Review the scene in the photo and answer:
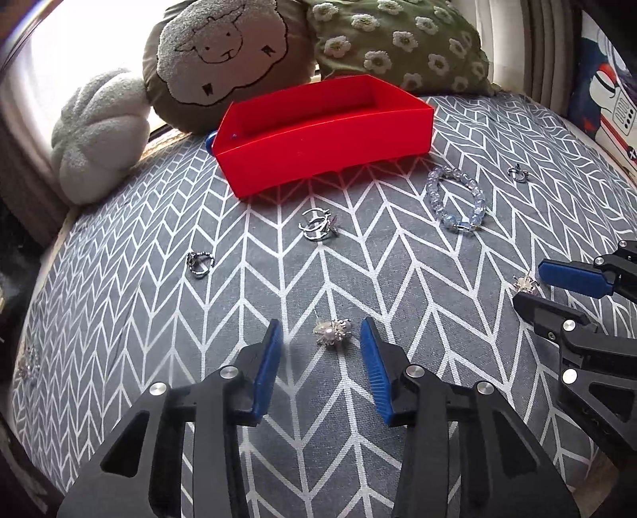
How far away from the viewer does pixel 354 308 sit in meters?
0.137

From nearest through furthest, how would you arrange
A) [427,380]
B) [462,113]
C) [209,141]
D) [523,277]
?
[427,380]
[523,277]
[209,141]
[462,113]

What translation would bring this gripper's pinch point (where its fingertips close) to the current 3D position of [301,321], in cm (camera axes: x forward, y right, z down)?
(0.7, -0.9, -0.2)

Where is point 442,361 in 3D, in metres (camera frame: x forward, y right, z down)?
(0.108, 0.065, 0.050)

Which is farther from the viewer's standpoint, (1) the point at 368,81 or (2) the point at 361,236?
(1) the point at 368,81

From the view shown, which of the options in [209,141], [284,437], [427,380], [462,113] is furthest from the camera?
[462,113]

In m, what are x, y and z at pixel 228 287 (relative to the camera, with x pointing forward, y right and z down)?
(0.162, -0.062, 0.016)

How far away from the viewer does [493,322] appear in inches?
4.41

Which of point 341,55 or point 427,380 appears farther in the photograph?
point 341,55

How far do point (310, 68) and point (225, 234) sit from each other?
383 mm

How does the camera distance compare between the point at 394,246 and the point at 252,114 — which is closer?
the point at 394,246

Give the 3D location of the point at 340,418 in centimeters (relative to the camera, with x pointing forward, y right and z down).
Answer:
(10.3, 1.1, 7.6)

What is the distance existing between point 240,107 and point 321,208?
0.233 meters

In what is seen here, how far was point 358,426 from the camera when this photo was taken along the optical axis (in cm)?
9.9

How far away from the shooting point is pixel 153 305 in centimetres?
16.6

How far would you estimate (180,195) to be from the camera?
0.258 meters

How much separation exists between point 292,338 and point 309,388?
3.1 cm

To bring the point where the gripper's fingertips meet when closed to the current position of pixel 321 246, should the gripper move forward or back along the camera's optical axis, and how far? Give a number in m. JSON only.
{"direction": "forward", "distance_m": 0.037}

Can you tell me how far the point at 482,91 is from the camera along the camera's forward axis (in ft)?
1.067

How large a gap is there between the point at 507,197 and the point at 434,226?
92 millimetres

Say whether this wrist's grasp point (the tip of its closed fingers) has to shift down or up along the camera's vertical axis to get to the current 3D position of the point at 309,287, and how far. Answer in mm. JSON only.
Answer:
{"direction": "up", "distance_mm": 21}

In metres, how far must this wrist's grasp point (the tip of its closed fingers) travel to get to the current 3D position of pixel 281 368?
0.030

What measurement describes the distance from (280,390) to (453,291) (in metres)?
0.113

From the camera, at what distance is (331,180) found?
8.30 inches

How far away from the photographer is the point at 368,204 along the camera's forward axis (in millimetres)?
184

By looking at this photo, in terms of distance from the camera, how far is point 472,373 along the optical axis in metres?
0.100

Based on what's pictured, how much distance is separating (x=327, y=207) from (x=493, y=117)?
33.8 cm
